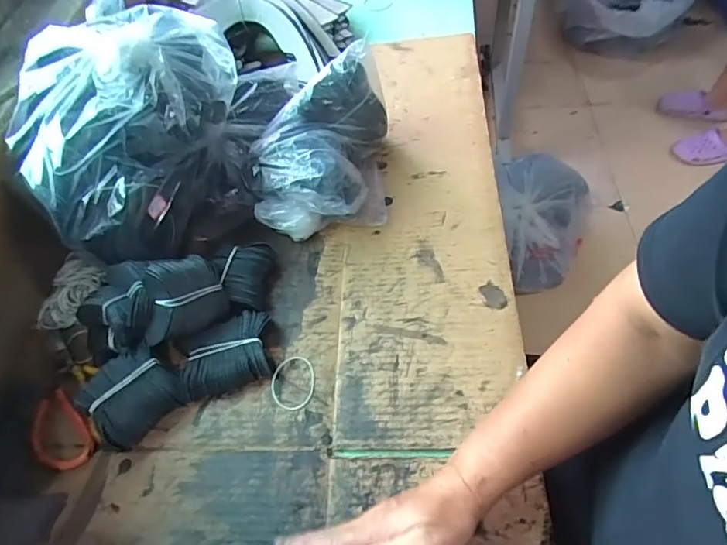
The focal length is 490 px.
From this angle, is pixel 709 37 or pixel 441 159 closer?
pixel 441 159

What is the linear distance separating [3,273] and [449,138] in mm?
573

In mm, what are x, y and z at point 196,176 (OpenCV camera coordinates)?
(-206, -118, 606)

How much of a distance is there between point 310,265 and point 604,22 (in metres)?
1.920

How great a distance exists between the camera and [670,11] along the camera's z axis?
1.956 metres

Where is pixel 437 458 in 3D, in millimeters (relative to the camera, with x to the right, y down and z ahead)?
(70, 176, 465)

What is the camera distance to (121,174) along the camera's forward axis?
512mm

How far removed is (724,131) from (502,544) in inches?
67.32

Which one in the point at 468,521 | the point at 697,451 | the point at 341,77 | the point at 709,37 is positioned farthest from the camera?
the point at 709,37

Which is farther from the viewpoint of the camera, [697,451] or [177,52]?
[177,52]

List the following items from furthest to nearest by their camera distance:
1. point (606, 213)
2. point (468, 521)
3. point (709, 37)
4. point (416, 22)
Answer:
point (709, 37)
point (606, 213)
point (416, 22)
point (468, 521)

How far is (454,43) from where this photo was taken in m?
0.816

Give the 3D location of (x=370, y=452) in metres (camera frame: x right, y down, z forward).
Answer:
(0.007, 0.173, 0.473)

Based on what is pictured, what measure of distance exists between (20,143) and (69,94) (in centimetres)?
7.1

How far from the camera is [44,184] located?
477 mm

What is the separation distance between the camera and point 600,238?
1434 mm

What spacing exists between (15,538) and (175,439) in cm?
15.2

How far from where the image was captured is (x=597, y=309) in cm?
38.8

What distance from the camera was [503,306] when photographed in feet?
1.784

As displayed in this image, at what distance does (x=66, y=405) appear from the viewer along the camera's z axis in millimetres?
521

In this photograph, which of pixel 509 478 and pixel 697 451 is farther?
pixel 509 478

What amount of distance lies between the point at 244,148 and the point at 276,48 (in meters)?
0.269

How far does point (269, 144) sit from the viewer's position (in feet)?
1.930
